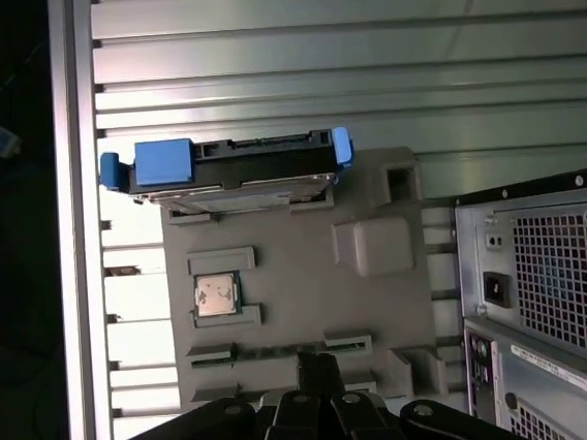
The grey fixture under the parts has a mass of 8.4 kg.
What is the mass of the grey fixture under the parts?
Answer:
The grey fixture has a mass of 8.4 kg.
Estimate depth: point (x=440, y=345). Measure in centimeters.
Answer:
35
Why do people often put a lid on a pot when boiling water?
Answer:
A lid traps heat and steam, so the water boils sooner.
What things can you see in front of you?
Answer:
Hard drive in a caddy, processor chip, grey fixture, ribbed metal table, computer case, gripper
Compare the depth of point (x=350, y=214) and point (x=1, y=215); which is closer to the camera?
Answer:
point (x=350, y=214)
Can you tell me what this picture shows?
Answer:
It shows a view down past my gripper onto a ribbed metal surface, where a grey fixture holds computer parts beside a metal case.
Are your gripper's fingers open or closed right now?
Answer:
My gripper's fingers look closed.
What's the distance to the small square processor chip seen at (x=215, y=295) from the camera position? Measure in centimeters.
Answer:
33
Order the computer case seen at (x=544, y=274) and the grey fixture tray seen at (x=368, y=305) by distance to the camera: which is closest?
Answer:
computer case
